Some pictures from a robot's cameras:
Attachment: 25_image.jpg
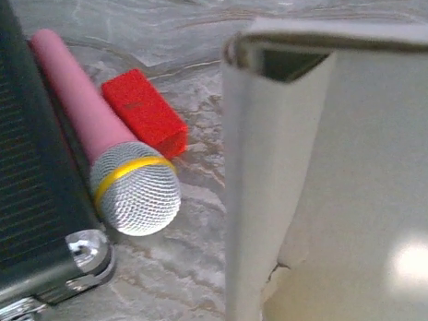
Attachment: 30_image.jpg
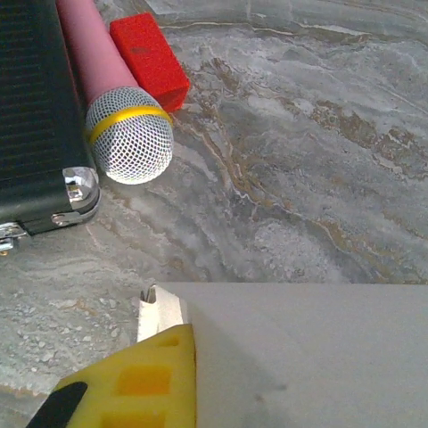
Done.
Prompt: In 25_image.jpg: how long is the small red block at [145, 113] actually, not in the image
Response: Lengthwise, the small red block at [145, 113] comes in at around 6.7 centimeters.

